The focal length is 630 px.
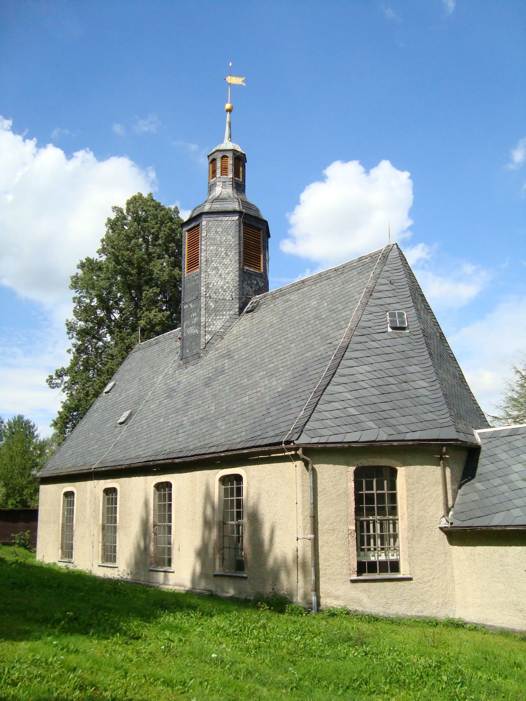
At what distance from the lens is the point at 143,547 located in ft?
51.8

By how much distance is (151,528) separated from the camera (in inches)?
609

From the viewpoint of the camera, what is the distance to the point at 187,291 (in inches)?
827

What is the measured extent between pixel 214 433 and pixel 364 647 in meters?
6.65

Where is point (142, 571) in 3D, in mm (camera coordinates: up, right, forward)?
(-5522, -2996, 15672)

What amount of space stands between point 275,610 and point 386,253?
909cm

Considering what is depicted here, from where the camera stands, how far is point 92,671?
6.64 metres

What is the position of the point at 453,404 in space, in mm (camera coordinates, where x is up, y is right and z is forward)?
(-1109, 3916, 12898)

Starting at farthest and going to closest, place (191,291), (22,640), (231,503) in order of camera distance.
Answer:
(191,291), (231,503), (22,640)

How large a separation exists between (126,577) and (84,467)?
3897mm

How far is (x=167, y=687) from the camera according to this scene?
6723mm

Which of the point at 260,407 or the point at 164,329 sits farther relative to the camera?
the point at 164,329

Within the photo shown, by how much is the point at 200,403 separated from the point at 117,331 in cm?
1557

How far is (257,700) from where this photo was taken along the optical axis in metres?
6.56

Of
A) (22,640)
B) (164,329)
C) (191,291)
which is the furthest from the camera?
(164,329)

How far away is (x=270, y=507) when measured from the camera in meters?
12.2

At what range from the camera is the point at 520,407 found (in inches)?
947

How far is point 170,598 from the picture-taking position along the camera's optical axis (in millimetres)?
11312

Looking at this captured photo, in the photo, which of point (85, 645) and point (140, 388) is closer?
point (85, 645)

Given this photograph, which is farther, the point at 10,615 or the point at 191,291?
the point at 191,291

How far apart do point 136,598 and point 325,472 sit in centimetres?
401

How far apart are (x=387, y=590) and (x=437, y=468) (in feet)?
7.79

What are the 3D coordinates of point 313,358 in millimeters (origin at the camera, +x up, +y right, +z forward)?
(-180, 1132, 14156)
